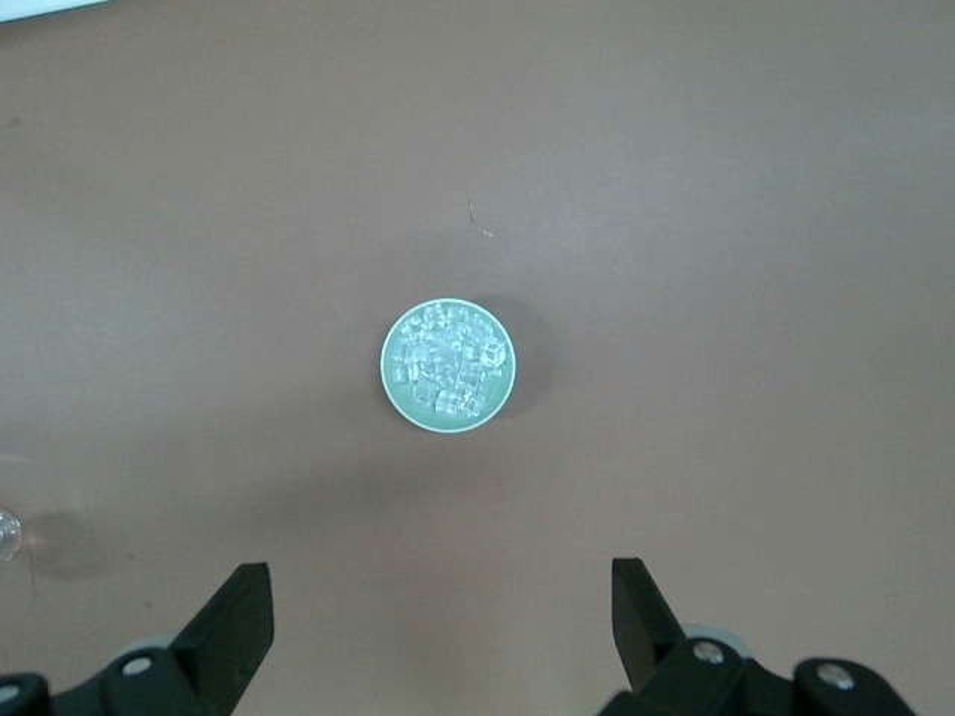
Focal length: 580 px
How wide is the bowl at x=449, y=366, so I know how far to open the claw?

I'd say 136 mm.

